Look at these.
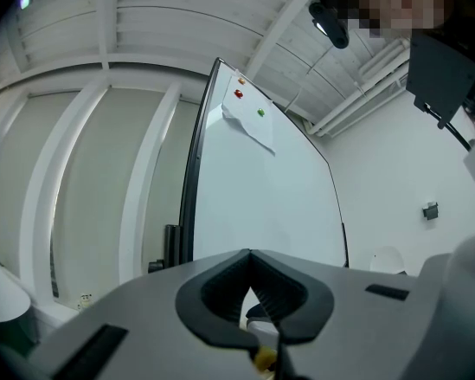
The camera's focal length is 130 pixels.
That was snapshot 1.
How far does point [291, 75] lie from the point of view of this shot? ~1248 millimetres
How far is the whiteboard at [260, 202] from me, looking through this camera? ~293 millimetres
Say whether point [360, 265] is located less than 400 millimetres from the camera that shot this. nope
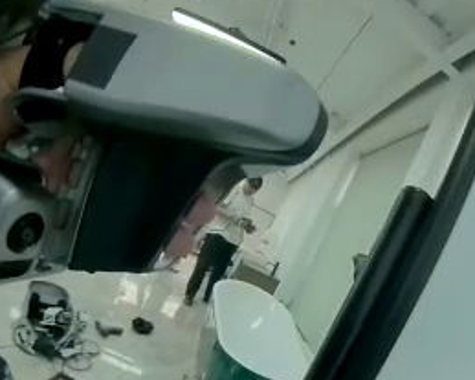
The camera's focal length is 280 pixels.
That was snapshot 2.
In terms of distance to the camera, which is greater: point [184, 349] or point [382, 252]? point [184, 349]
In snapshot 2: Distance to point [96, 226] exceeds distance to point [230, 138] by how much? ~32 millimetres
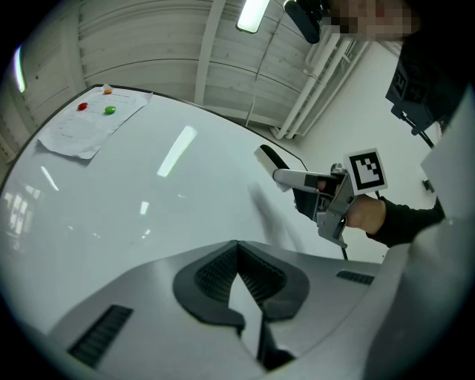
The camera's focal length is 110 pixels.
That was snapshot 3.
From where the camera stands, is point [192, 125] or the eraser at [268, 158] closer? the eraser at [268, 158]
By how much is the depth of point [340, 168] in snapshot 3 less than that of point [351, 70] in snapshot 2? 2472 millimetres
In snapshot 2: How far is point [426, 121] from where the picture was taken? ~2057 millimetres
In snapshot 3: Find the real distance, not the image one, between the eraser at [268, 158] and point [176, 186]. ~182 millimetres
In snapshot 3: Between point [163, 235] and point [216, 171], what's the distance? ~162 millimetres
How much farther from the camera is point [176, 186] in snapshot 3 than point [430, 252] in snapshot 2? 53 millimetres
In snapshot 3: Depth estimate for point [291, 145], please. ~1655 millimetres
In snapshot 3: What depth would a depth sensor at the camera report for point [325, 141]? ~1272 millimetres
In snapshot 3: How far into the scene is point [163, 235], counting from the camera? ~127 millimetres
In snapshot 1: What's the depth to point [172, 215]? ~959 millimetres
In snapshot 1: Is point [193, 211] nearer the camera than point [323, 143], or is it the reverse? point [193, 211]
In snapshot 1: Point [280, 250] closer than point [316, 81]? yep
